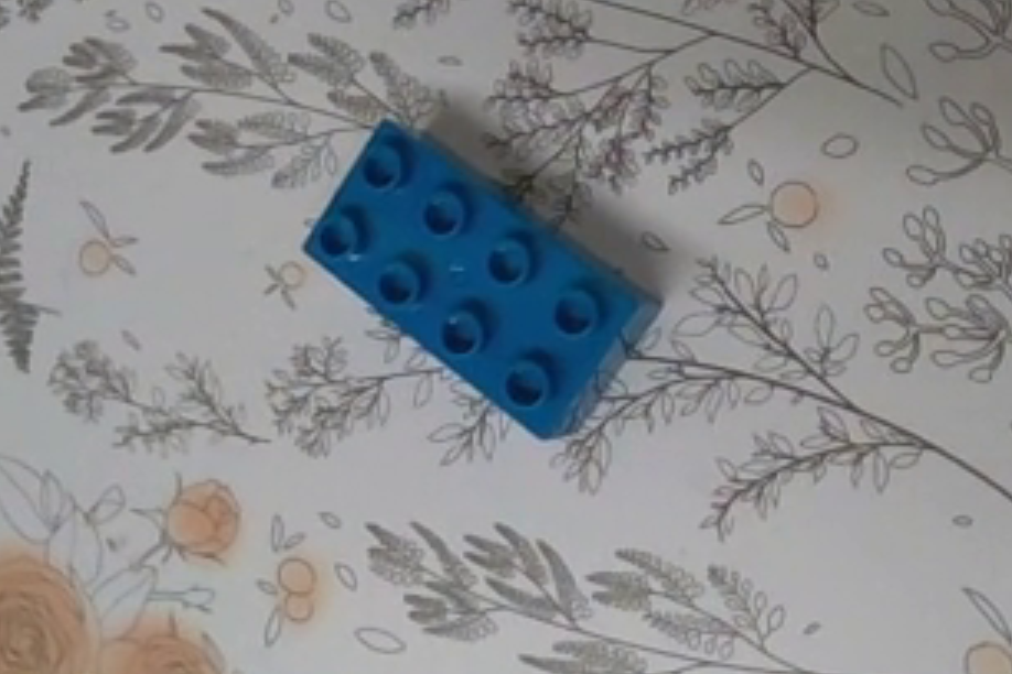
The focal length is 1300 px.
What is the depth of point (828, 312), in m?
0.24
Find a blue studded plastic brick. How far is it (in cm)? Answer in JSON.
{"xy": [477, 279], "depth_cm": 24.5}
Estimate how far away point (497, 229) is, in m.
0.24
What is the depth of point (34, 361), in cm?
30.1
